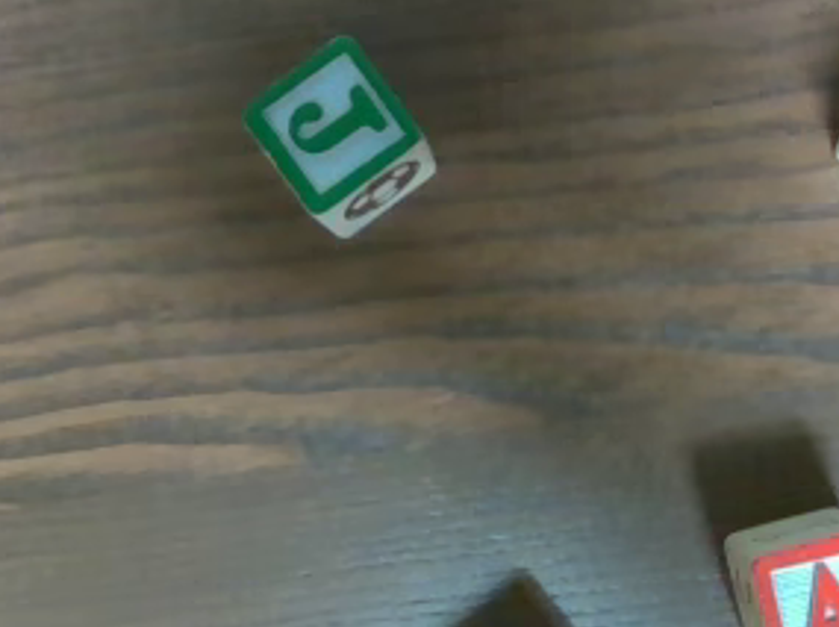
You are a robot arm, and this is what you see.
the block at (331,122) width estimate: 29 millimeters
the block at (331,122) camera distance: 204 millimeters
